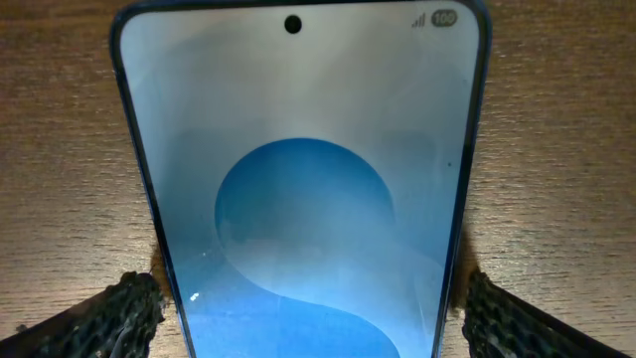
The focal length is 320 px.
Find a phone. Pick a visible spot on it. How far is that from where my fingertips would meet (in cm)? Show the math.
Where the fingertips would meet: at (315, 294), depth ≈ 9.5 cm
Phone: at (301, 102), depth ≈ 7.0 cm
Ahead = object depth − fingertip depth = 7.0 − 9.5 = -2.5 cm
Right of the fingertips ≈ -0.3 cm
Down from the fingertips ≈ -5.0 cm
Straight-line distance = √(ahead² + right² + down²) = √((-2.5)² + (-0.3)² + (-5.0)²) = 5.6 cm
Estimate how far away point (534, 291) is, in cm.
9.6
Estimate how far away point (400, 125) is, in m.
0.072
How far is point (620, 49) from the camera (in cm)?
7.0
